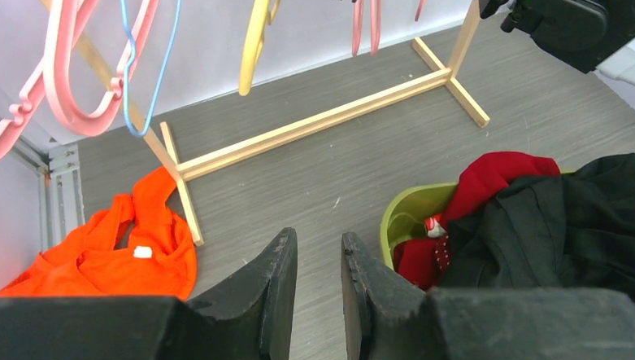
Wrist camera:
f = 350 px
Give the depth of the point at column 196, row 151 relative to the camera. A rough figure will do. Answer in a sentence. The point at column 196, row 151 sits 0.69 metres from the camera.
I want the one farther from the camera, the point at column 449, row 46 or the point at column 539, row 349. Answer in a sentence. Of the pair the point at column 449, row 46 and the point at column 539, row 349, the one farther out is the point at column 449, row 46.
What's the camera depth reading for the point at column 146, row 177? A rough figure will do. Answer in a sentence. Looking through the camera, the point at column 146, row 177 is about 0.63 metres away.
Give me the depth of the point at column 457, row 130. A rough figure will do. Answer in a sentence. The camera sees the point at column 457, row 130 at a depth of 0.71 metres.
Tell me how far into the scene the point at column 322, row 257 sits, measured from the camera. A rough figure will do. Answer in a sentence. In camera coordinates, the point at column 322, row 257 has a depth of 0.59 metres.
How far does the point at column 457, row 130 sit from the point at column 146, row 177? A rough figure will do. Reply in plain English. Straight-line distance, the point at column 146, row 177 to the point at column 457, row 130: 0.60 metres.
